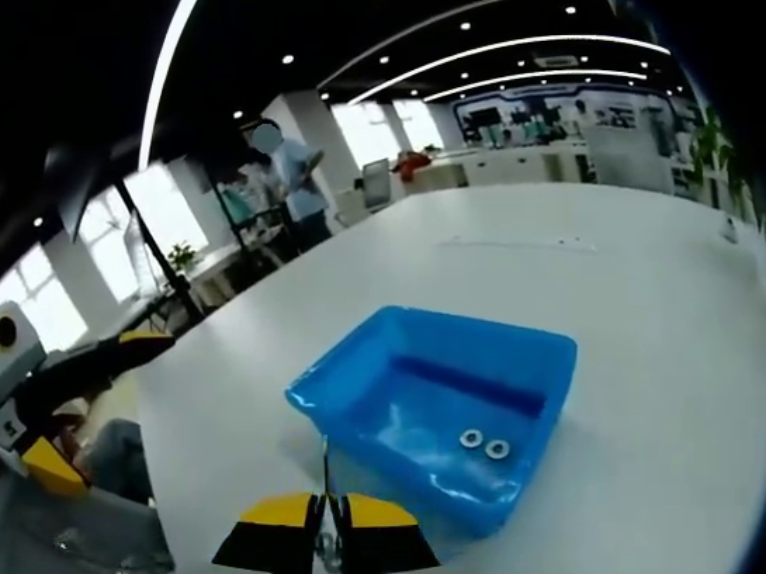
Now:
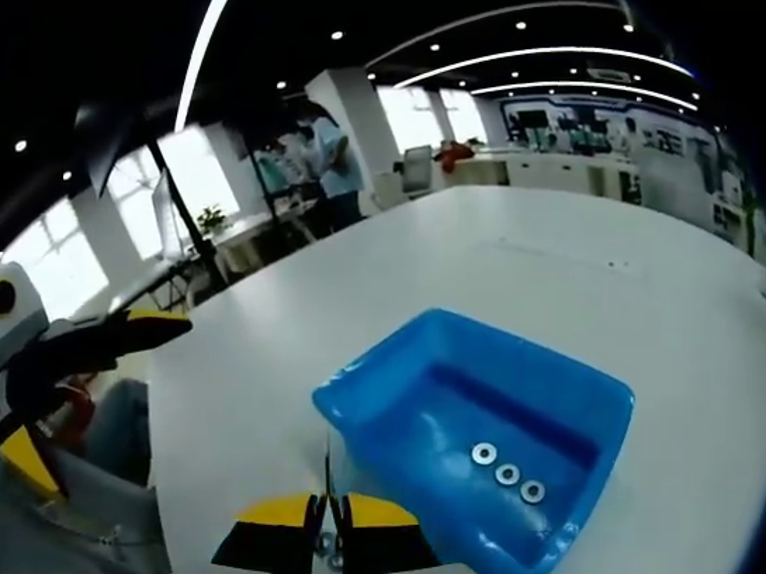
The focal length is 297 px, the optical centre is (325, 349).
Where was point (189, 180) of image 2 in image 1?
[156, 219]
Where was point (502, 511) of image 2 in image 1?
[469, 468]
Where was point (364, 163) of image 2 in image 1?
[325, 184]
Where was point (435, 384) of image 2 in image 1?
[399, 374]
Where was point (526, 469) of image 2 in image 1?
[488, 431]
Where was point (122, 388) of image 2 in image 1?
[112, 429]
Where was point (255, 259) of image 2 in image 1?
[227, 290]
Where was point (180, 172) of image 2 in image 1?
[147, 211]
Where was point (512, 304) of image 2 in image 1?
[467, 294]
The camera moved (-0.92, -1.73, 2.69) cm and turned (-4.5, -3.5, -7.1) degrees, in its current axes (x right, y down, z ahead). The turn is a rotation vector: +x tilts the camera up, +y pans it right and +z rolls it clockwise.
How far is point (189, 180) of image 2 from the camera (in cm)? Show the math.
Same point in image 1: (156, 219)
Lens distortion: too large to triangulate
Estimated depth ≈ 337.3 cm
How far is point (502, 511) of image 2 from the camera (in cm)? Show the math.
Same point in image 1: (469, 468)
Lens distortion: too large to triangulate
Estimated depth ≈ 12.5 cm
